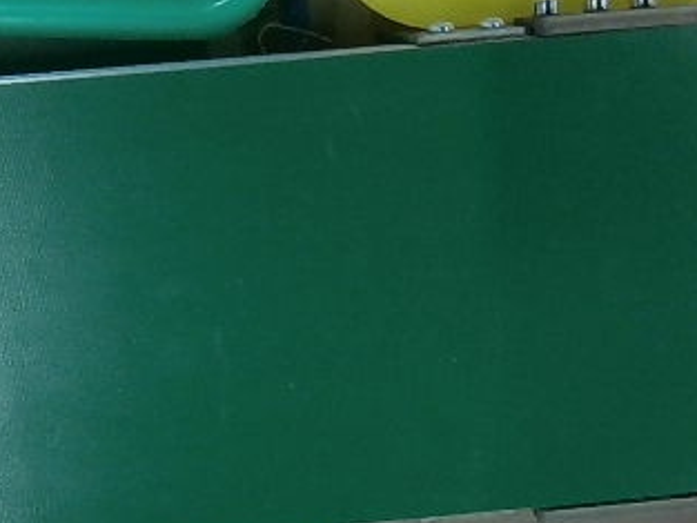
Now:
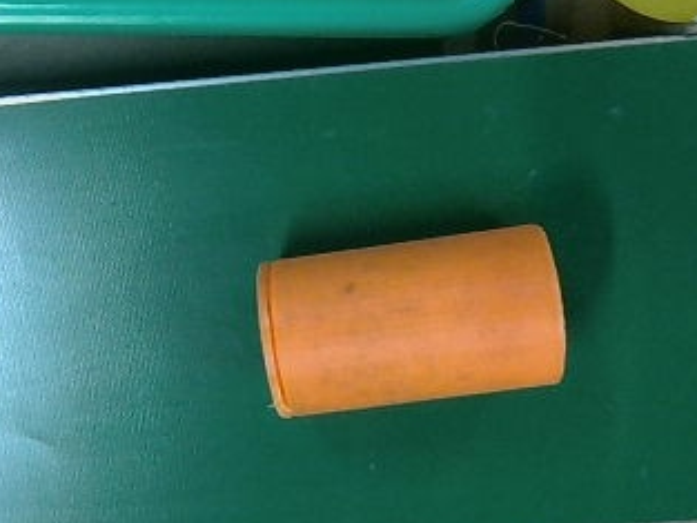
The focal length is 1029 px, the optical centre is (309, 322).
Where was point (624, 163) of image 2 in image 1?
[363, 168]
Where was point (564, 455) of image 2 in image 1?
[320, 454]
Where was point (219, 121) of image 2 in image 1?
out of view
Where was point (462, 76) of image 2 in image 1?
[199, 82]
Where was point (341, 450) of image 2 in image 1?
[99, 455]
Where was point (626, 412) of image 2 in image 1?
[378, 411]
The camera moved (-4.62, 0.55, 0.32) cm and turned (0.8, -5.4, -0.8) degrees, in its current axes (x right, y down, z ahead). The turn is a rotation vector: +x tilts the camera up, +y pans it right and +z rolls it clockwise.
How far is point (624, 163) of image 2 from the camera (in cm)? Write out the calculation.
Match in image 1: (363, 168)
Lens distortion: small
With the camera's turn undone = (363, 168) rotated by (-0.8, 5.4, 0.8) degrees = (463, 183)
Disparity in x = 463 − 624 = -161 px
Pixels from centre = 463 − 309 = 154 px
Depth = (focal length × move right − pixels from centre × move ahead) ÷ disparity = (1029 × (-4.62) − 154 × 0.32) ÷ (-161) = (-4753.98 − 49.28) ÷ (-161) = -4803.26 ÷ (-161) = 29.8 cm
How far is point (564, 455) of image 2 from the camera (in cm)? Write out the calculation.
Match in image 1: (320, 454)
Lens distortion: small
With the camera's turn undone = (320, 454) rotated by (-0.8, 5.4, 0.8) degrees = (416, 470)
Disparity in x = 416 − 564 = -148 px
Pixels from centre = 416 − 309 = 107 px
Depth = (focal length × move right − pixels from centre × move ahead) ÷ disparity = (1029 × (-4.62) − 107 × 0.32) ÷ (-148) = (-4753.98 − 34.24) ÷ (-148) = -4788.22 ÷ (-148) = 32.4 cm
